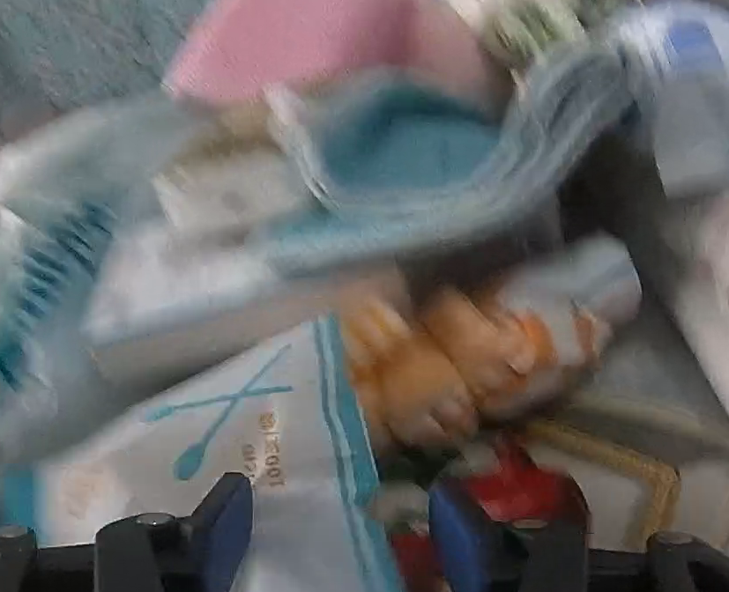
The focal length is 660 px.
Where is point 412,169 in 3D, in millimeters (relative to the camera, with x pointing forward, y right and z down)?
(208, 15, -41)

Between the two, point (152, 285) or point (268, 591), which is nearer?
point (268, 591)

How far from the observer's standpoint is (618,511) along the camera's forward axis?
161 mm

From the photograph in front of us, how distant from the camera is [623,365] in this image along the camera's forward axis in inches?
8.14

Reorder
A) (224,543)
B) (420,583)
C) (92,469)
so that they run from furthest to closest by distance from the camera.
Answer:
(92,469) > (420,583) > (224,543)

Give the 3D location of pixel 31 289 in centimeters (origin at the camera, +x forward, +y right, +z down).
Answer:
(24.1, -13.3, -0.5)

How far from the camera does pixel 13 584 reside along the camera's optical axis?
68mm

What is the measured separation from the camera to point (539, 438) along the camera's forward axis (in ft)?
0.629

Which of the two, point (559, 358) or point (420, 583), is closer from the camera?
point (420, 583)

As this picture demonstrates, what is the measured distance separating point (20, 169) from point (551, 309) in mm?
236

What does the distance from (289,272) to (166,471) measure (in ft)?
0.234

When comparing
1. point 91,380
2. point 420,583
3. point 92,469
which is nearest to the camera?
point 420,583

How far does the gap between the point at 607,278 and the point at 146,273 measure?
0.162 meters

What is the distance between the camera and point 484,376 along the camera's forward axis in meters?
0.184

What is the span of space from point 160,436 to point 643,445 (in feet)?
0.460

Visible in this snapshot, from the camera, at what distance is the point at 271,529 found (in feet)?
0.428

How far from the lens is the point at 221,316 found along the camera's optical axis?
8.25 inches

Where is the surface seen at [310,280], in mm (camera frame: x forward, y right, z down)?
(202, -16, -5)

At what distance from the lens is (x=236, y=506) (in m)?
0.111

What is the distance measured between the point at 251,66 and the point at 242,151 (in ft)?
0.341

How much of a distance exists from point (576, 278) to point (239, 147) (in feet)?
0.408

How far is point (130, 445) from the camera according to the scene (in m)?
0.180
